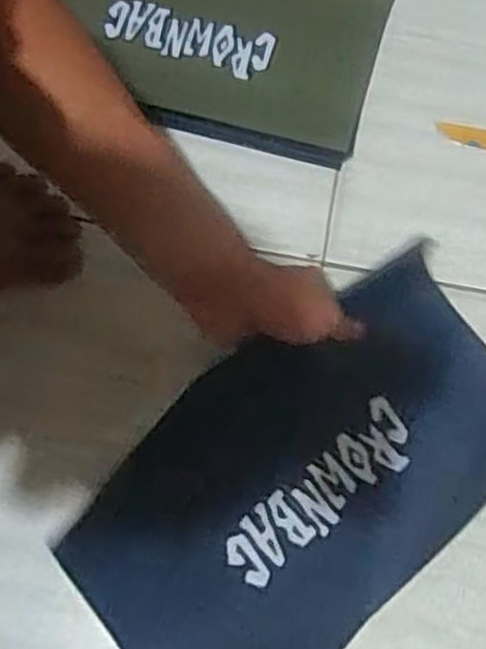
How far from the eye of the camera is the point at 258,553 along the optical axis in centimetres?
54.5

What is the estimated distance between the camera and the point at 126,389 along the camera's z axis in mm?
591

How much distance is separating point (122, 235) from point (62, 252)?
161 millimetres

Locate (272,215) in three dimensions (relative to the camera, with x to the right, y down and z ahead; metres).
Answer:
(0.024, -0.094, 0.613)

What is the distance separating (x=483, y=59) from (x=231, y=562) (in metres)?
0.468

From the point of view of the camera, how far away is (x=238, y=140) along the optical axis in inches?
24.52

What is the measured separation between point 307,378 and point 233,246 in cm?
16.0

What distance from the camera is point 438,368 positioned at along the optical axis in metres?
0.576

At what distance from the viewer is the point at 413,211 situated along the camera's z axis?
61.4cm

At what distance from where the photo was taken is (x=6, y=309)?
0.602 meters

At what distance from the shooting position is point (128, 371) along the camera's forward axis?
0.594 m

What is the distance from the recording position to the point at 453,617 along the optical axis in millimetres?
556

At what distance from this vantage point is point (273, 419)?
0.563 meters

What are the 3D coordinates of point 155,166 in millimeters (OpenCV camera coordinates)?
(-50, -93, 426)

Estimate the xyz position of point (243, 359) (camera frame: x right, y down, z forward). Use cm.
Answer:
(0.1, 2.0, 57.1)
